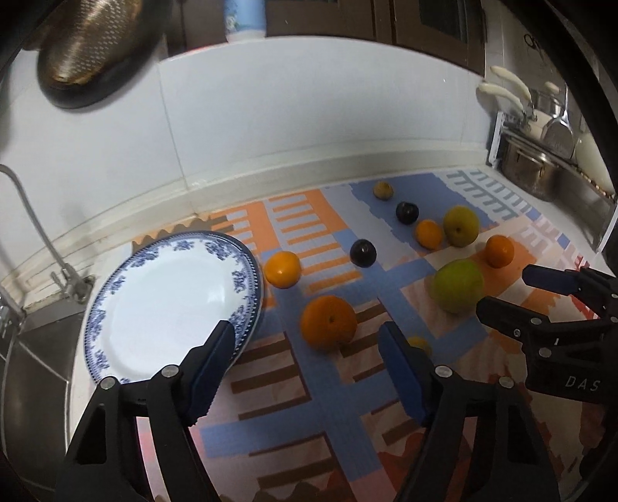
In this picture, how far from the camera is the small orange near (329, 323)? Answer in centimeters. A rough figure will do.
16
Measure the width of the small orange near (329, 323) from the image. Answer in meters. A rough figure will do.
0.04
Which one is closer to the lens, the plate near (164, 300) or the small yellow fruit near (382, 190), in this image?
plate
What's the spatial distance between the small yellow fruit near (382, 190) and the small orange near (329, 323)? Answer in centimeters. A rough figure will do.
23
